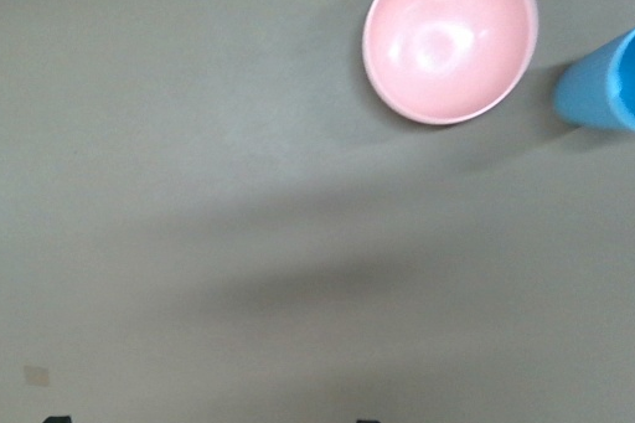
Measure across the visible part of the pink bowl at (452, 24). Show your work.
Actual size ≈ 13.5 cm
Edge pixels: (364, 39), (535, 39)
Apparent size = 535 − 364 = 171 px
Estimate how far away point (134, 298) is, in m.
0.52
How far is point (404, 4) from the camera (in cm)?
41.5
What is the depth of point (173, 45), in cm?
46.5
